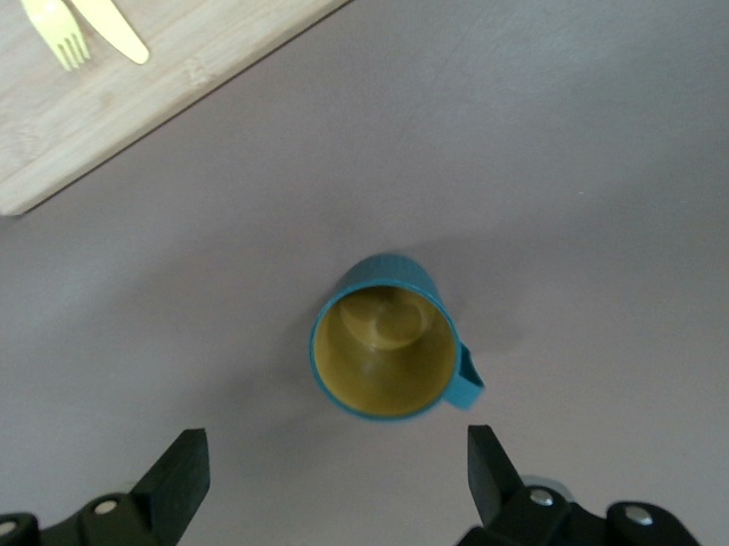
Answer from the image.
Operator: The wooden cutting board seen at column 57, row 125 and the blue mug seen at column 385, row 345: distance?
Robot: The distance from the wooden cutting board seen at column 57, row 125 to the blue mug seen at column 385, row 345 is 10.8 in.
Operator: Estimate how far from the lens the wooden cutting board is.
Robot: Relative to the camera, the wooden cutting board sits at a depth of 11.7 in.
